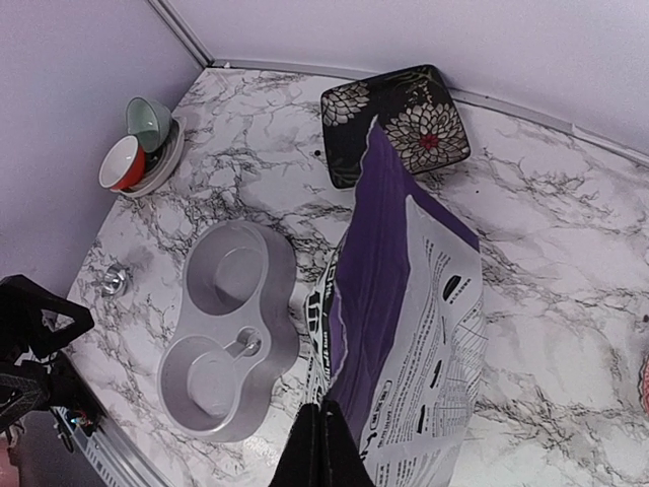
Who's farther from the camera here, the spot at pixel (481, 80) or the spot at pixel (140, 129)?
The spot at pixel (140, 129).

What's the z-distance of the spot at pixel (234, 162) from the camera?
About 57.3cm.

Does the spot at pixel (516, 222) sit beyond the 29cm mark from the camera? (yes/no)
Yes.

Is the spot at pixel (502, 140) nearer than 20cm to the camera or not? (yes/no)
No.

